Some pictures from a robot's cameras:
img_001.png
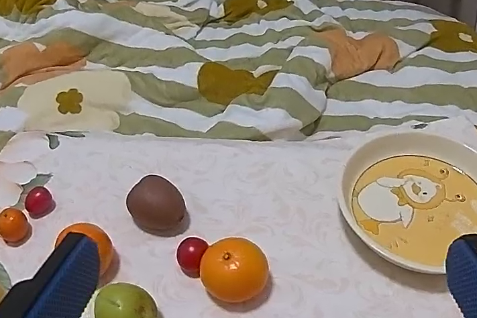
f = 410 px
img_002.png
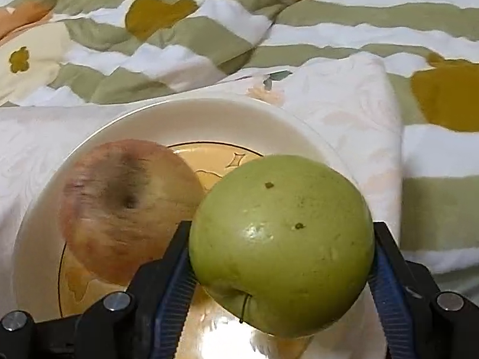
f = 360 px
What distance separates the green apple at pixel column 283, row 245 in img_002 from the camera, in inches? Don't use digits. three inches
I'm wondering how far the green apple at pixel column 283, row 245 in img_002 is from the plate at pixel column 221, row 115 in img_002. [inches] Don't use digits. six inches
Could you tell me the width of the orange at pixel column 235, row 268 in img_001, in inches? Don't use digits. two inches
